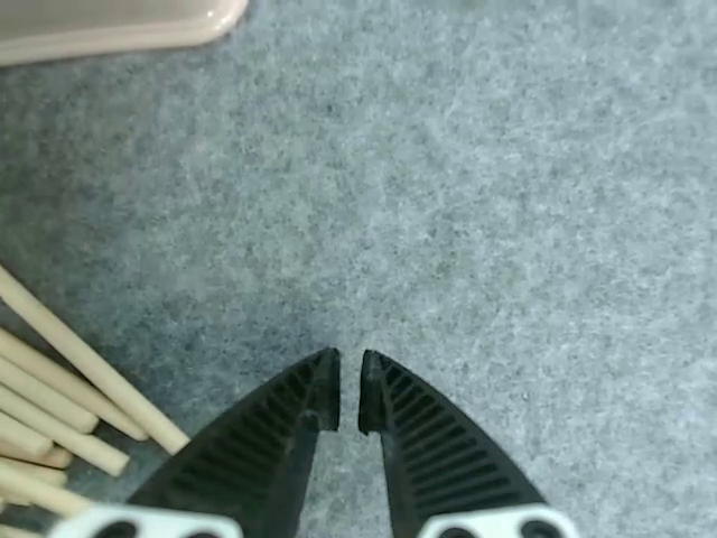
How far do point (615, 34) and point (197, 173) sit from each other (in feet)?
0.406

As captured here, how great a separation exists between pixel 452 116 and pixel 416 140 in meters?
0.012

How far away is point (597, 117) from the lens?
14.2cm

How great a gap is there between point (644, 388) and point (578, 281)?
0.034 metres

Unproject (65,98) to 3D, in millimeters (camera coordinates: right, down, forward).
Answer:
(-85, -47, 139)

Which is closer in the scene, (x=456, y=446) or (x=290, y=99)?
(x=456, y=446)

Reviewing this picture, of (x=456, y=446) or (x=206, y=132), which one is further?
(x=206, y=132)

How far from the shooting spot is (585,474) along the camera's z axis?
13.6 cm

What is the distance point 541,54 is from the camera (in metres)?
0.143

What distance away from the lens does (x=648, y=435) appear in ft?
0.449

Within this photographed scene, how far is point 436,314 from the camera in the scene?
0.452 feet

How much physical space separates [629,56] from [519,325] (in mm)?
82

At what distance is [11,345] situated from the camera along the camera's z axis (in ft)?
0.432

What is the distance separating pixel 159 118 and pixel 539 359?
123 mm

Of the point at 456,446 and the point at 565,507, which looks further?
the point at 565,507

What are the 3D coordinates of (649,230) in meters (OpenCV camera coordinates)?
(0.077, -0.011, 0.140)

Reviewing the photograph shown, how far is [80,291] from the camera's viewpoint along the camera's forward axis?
0.136 metres

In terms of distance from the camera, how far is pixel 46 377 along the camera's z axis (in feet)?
0.431

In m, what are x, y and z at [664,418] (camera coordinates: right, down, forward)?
(0.079, 0.040, 0.137)

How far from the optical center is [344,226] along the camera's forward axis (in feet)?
0.454

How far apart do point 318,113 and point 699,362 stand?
12.5 centimetres
